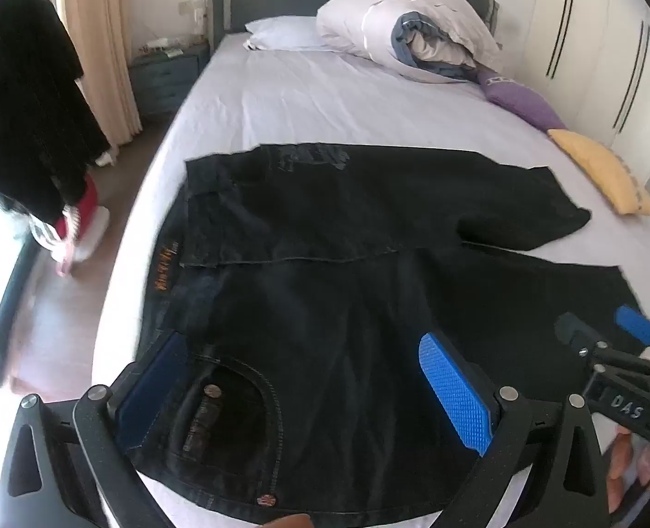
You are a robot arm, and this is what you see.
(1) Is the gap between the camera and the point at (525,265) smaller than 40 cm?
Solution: yes
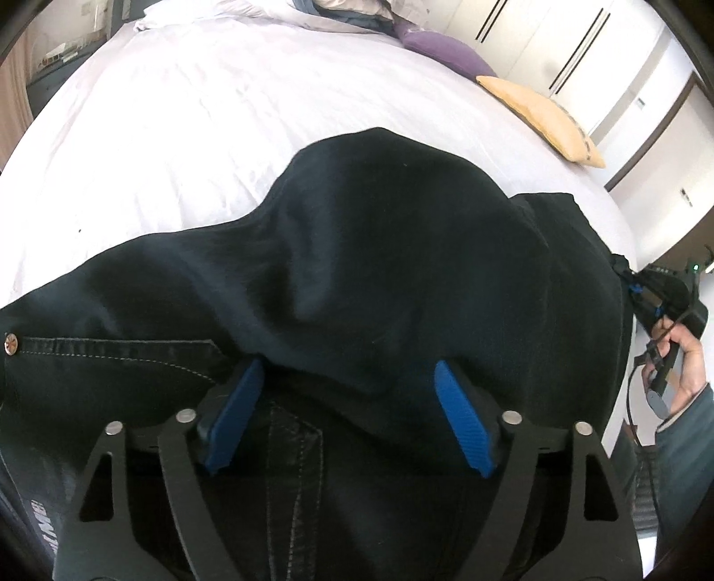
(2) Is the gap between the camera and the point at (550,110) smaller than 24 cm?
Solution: no
